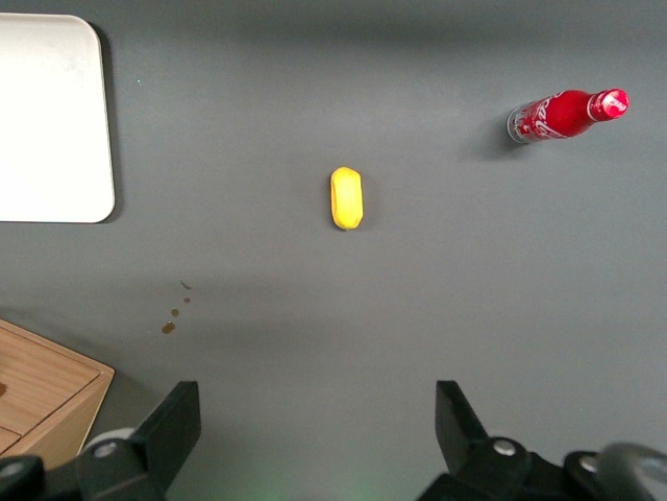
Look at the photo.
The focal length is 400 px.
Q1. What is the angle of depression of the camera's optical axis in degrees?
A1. 78

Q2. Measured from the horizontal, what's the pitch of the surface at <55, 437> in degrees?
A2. 90

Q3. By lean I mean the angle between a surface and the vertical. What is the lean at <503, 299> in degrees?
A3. 90

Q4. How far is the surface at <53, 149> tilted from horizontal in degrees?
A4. 0

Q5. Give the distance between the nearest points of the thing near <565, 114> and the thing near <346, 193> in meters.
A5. 0.205

